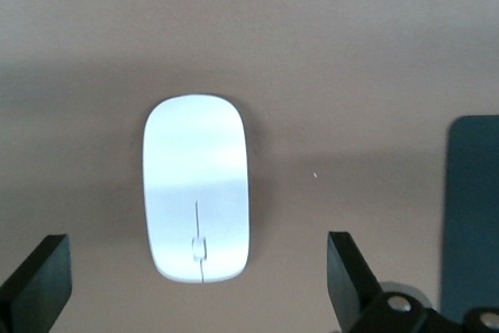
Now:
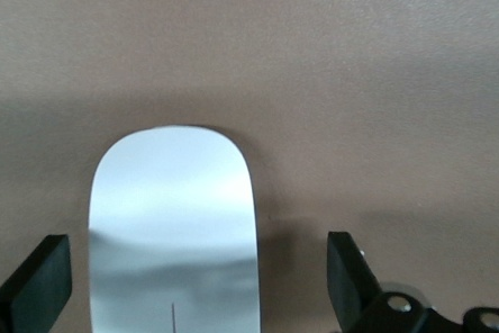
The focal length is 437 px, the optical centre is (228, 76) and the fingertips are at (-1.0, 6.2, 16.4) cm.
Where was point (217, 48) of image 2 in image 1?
[222, 43]
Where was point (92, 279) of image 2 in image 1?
[146, 197]
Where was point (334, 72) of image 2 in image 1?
[299, 58]
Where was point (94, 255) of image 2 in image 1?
[146, 183]
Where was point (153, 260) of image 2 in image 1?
[184, 179]
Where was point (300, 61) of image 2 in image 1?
[277, 51]
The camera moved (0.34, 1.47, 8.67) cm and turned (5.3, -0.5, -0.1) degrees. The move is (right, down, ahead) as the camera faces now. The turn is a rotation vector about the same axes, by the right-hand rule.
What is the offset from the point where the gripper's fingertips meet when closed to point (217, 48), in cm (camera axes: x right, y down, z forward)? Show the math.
In image 1: (222, 43)
Lens distortion: small
With the camera's turn undone = (222, 43) rotated by (-5.3, 0.5, 0.1) degrees = (226, 83)
Disparity in y = 83 - 48 = 35 px
Pixels from centre = 83 - 76 = 7 px
Depth = (focal length × move down - pixels from centre × move ahead) / disparity = (437 × 1.47 - 7 × 8.67) / 35 = (642.39 - 60.69) / 35 = 581.7 / 35 = 16.6 cm
Right of the camera = (x - centre x) × depth / focal length = (217 - 228) × 16.6 / 437 = -0.4 cm
Down from the camera = (y - centre y) × depth / focal length = (48 - 76) × 16.6 / 437 = -1.1 cm
Offset = (right, down, depth) - fingertips = (-0.4, -1.1, 16.6) - (-1.0, 6.2, 16.4) = (0.6, -7.3, 0.2) cm
Is that point where the fingertips would close? no
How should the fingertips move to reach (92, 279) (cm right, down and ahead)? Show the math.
In image 1: (146, 197)
Lens distortion: small
With the camera's turn undone = (146, 197) rotated by (-5.3, 0.5, 0.1) degrees = (147, 241)
Disparity in x = 147 - 92 = 55 px
Pixels from centre = 147 - 228 = -81 px
Depth = (focal length × move right - pixels from centre × move ahead) / disparity = (437 × 0.34 - (-81) × 8.67) / 55 = (148.58 - (-702.27)) / 55 = 850.85 / 55 = 15.5 cm
Right of the camera = (x - centre x) × depth / focal length = (92 - 228) × 15.5 / 437 = -4.8 cm
Down from the camera = (y - centre y) × depth / focal length = (279 - 76) × 15.5 / 437 = 7.2 cm
Offset = (right, down, depth) - fingertips = (-4.8, 7.2, 15.5) - (-1.0, 6.2, 16.4) = (-3.8, 1.0, -0.9) cm
Is that point where the fingertips would close? maybe
